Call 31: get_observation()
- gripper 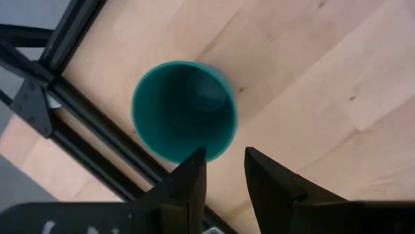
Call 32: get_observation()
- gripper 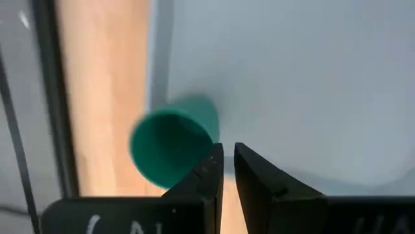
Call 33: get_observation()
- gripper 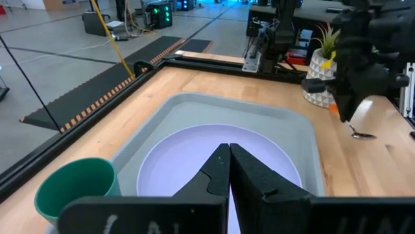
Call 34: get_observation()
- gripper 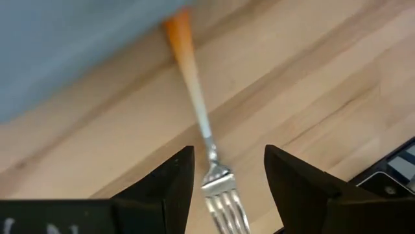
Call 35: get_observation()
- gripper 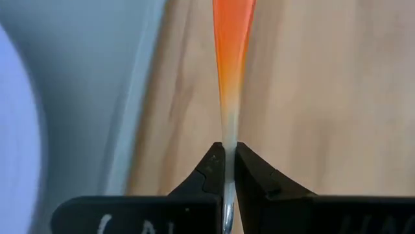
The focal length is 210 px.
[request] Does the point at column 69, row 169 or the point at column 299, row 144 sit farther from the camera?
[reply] the point at column 299, row 144
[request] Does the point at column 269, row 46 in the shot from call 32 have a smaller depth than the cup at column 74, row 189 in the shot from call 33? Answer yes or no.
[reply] yes
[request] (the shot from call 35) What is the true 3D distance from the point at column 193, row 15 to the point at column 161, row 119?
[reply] 74 millimetres
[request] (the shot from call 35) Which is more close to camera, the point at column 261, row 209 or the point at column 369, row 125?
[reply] the point at column 261, row 209
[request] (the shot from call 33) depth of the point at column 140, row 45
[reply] 3375 millimetres
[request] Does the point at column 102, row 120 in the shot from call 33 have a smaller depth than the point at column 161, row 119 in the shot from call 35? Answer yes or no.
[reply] no
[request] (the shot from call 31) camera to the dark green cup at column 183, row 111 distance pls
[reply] 227 millimetres
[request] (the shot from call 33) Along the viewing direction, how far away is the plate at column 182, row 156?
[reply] 388 millimetres
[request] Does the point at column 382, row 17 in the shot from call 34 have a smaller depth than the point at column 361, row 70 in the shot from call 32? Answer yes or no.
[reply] yes
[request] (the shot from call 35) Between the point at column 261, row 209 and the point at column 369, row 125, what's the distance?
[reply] 139 millimetres
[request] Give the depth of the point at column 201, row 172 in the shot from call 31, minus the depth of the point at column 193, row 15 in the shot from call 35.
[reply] -66 millimetres
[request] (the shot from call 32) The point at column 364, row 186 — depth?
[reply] 257 millimetres
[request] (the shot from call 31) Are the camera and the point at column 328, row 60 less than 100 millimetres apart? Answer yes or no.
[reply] no
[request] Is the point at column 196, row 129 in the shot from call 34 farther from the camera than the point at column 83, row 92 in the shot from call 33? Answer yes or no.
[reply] no
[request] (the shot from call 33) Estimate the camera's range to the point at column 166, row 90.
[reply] 614 millimetres
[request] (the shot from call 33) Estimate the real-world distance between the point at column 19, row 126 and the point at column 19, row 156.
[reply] 399 millimetres
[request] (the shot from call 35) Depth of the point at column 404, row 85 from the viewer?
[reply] 159 millimetres
